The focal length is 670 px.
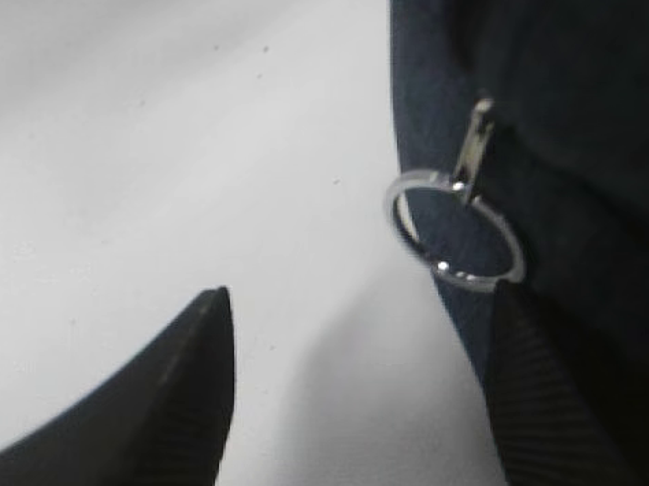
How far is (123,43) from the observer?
268 millimetres

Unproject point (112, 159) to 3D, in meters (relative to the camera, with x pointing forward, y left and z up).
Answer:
(0.237, 0.073, 0.029)

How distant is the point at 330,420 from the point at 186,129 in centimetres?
11.7

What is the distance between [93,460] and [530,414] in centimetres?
5.8

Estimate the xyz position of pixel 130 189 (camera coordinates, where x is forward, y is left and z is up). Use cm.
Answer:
(22.8, 6.4, 1.8)

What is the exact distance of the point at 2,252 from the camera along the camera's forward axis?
22.3cm

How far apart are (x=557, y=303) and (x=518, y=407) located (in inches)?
0.68

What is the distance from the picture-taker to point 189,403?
96 mm

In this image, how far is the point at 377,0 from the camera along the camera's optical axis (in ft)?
0.852

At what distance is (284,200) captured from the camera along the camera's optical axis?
21.6cm

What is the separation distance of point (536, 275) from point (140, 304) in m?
0.130

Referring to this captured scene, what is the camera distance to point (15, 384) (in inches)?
7.82

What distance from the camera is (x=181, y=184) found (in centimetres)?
22.6

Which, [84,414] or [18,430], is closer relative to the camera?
[84,414]

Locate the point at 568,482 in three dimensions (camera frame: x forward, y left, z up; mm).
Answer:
(83, -30, -29)

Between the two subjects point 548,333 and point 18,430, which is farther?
point 18,430

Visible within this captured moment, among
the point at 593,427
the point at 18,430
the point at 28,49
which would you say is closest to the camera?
the point at 593,427

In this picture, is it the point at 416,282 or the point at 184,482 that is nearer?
the point at 184,482

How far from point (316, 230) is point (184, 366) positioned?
0.117m

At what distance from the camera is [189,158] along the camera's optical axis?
0.232 m

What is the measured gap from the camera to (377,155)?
22.0 cm

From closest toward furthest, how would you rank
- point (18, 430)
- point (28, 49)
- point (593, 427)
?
point (593, 427) → point (18, 430) → point (28, 49)

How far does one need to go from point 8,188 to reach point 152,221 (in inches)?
2.22
